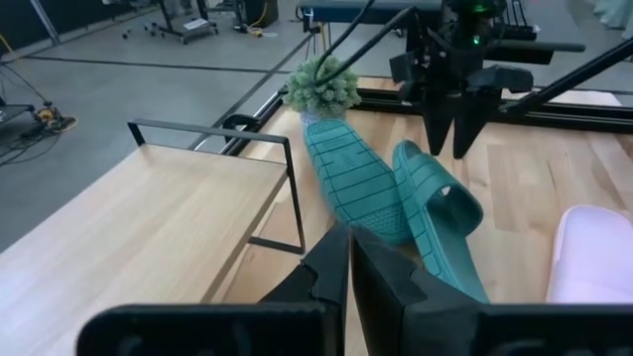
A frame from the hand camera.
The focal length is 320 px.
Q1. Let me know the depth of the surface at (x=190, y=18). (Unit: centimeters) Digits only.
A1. 452.5

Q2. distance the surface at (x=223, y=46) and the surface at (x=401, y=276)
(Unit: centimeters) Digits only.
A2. 433.6

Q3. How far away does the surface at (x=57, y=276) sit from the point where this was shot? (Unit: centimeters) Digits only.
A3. 24.8

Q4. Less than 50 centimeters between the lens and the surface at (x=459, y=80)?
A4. yes

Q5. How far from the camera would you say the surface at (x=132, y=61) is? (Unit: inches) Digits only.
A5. 147.0

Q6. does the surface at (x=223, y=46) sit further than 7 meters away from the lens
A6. no

